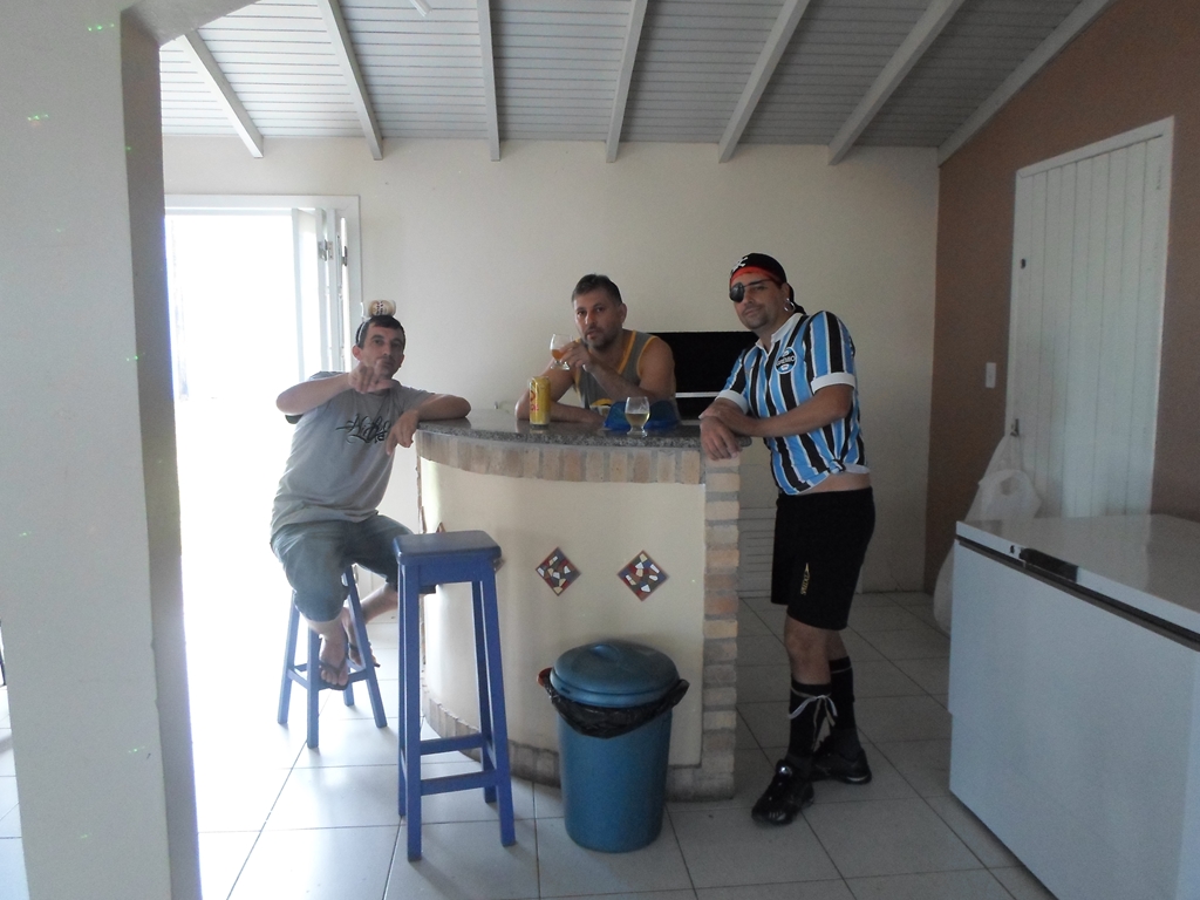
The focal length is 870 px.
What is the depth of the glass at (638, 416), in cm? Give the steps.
Opposite edges: (637, 396), (637, 435)
Physical span ≈ 12.0 cm
Span in the image = 435 - 396 = 39 px
Depth = focal length · physical span / span in the image = 870 · 12.0 / 39 = 267.7 cm
